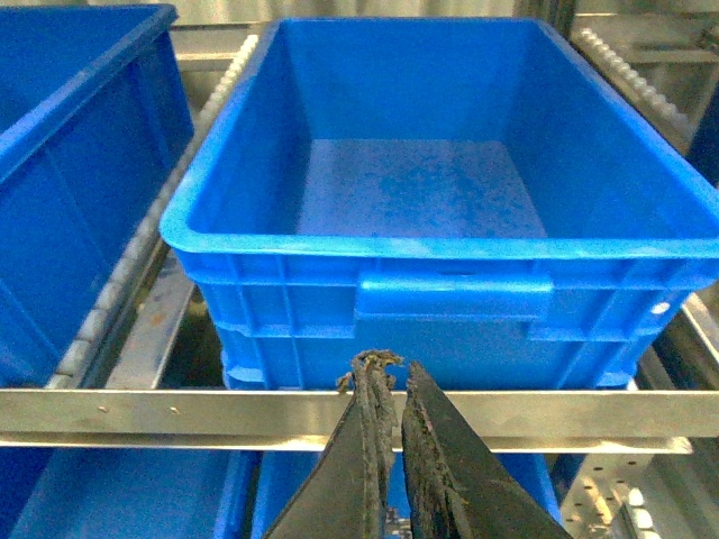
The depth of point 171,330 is 39 cm.
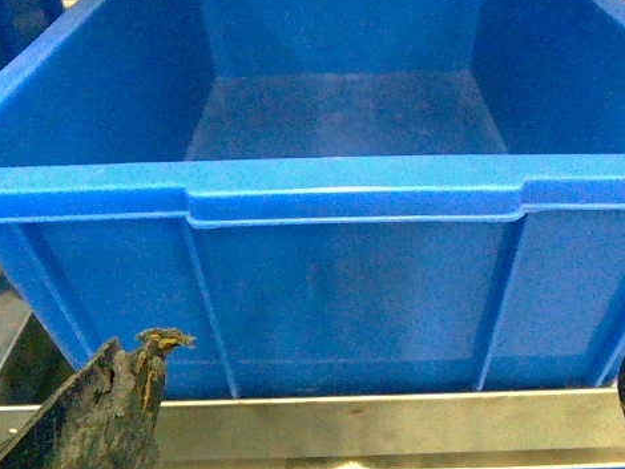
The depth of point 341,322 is 25 cm.
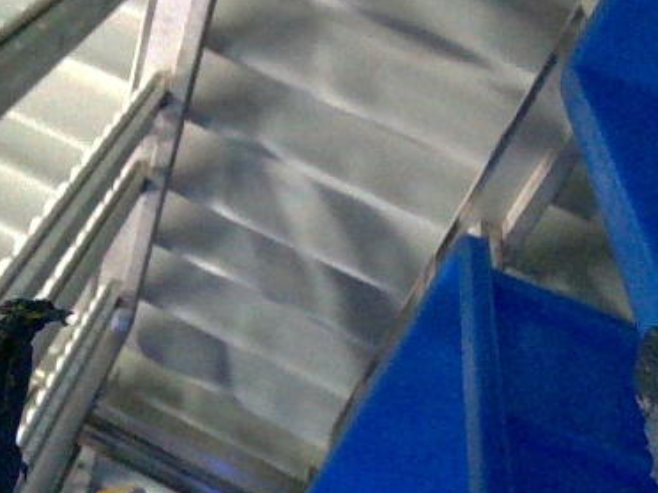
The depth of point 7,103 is 44 cm.
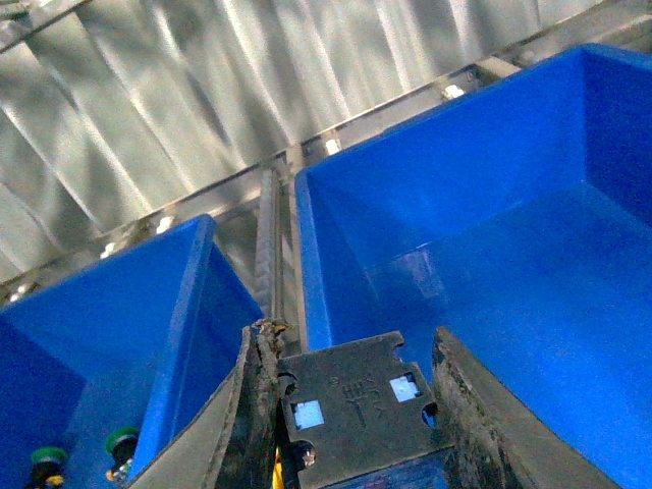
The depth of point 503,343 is 40 cm.
